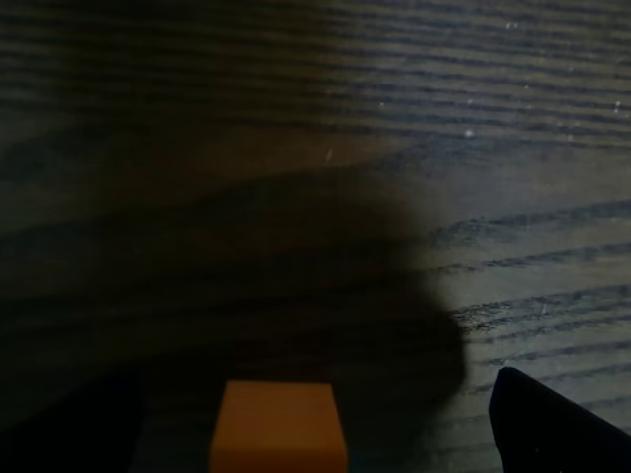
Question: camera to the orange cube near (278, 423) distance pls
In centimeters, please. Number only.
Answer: 8.5

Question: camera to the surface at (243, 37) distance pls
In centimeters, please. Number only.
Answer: 9.3

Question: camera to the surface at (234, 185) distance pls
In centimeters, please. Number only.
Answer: 9.6

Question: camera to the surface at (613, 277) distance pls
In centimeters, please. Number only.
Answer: 10.7

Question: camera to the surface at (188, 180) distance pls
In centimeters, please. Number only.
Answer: 9.5

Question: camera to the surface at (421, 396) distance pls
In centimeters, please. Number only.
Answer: 10.7

